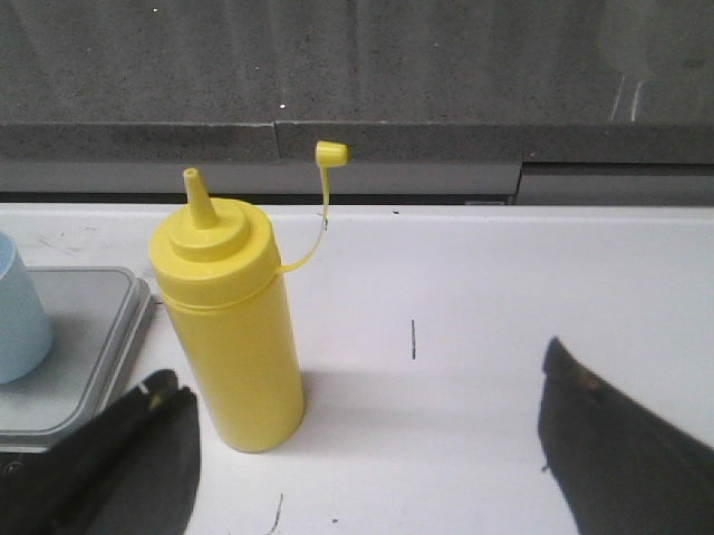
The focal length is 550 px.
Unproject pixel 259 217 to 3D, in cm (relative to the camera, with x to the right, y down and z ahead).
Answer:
(-4.7, -1.8, 27.3)

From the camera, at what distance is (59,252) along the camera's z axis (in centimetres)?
50.7

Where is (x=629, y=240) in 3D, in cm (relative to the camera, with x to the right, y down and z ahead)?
(24.7, -1.3, 49.6)

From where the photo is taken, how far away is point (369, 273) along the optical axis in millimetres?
478

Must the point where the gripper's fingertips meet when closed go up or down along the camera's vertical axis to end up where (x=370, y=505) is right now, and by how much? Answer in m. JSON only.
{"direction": "down", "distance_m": 0.119}

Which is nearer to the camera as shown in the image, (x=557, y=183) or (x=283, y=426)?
(x=283, y=426)

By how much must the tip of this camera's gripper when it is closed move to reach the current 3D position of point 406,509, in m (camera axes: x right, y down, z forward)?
(0.029, 0.121, 0.214)

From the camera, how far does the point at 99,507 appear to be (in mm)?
78

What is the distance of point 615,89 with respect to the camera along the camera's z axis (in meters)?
0.511

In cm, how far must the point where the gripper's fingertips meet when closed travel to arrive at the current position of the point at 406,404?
27.7

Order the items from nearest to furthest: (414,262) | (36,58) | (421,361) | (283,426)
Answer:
(283,426), (421,361), (414,262), (36,58)

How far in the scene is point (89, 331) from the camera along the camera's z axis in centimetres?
38.9

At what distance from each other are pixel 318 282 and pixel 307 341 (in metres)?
0.064

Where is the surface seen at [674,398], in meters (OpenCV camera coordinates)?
(0.219, 0.098, 0.379)

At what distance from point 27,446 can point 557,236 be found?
17.32 inches

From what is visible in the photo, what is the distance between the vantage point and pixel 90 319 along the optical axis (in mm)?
397

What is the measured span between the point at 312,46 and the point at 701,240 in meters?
0.430

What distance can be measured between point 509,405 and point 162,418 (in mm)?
324

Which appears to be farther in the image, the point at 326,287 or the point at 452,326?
the point at 326,287

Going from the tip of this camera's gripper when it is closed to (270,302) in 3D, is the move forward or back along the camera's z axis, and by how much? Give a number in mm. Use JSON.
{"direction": "forward", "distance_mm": 162}

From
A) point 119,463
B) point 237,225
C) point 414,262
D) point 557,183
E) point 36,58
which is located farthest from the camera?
point 36,58

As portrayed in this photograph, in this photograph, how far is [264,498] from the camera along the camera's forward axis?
33.7cm

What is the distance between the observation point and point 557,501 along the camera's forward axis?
33.2 centimetres

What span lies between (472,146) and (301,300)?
20.3cm

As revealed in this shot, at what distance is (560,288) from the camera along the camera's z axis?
456 mm

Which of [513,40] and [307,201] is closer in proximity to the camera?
[307,201]

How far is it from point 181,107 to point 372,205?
0.659 ft
